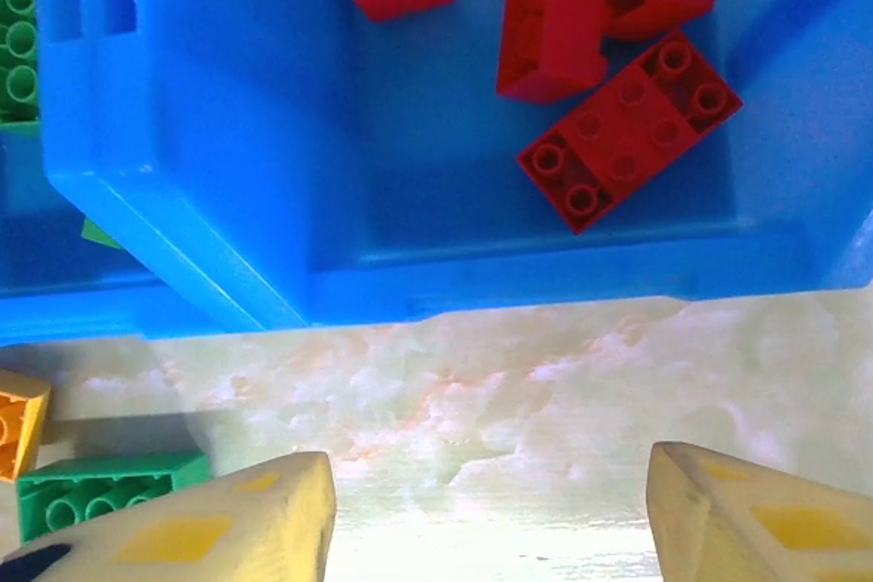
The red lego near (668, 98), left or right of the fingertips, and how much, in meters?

Right by 0.057 meters

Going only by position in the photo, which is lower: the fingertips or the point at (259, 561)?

The point at (259, 561)

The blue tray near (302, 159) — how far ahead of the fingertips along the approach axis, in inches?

3.4 inches

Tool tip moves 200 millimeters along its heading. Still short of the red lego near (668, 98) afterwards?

No

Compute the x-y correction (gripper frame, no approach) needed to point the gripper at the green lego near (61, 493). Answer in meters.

Left by 0.157 meters; down by 0.100 meters

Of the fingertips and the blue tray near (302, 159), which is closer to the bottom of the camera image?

The fingertips

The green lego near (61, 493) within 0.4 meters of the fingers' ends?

Yes

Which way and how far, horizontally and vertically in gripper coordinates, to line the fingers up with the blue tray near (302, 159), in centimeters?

Left by 5.1 centimeters; up by 2.8 centimeters

